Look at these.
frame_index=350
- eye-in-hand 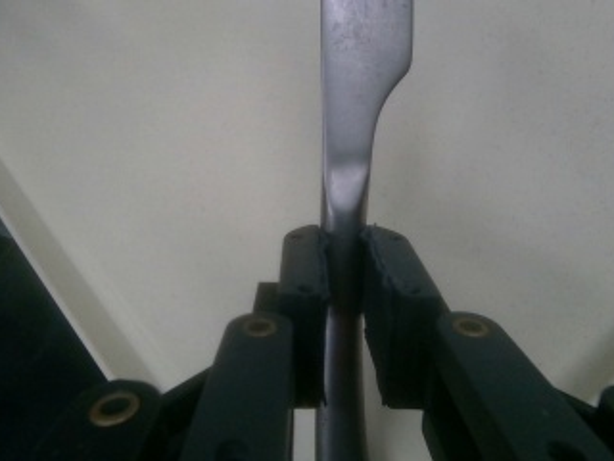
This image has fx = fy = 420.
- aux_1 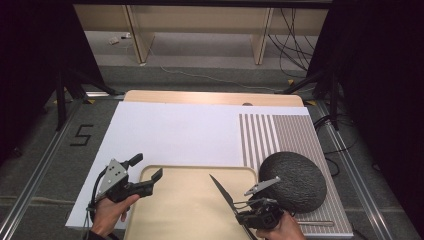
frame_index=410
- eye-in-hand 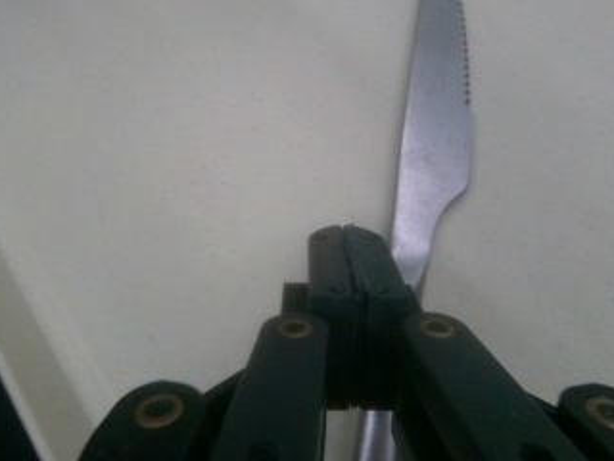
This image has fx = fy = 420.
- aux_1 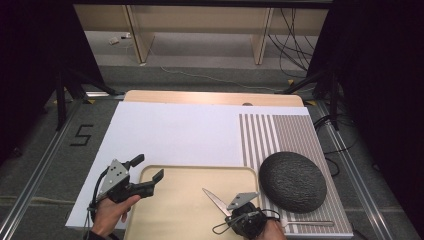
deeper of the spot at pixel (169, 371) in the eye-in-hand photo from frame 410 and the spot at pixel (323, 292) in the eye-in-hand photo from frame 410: the spot at pixel (169, 371) in the eye-in-hand photo from frame 410
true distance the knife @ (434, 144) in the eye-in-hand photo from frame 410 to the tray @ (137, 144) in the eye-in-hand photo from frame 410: 9.7 cm
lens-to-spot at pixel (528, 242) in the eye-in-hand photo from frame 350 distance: 13.1 cm
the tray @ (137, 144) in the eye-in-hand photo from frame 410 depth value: 14.0 cm
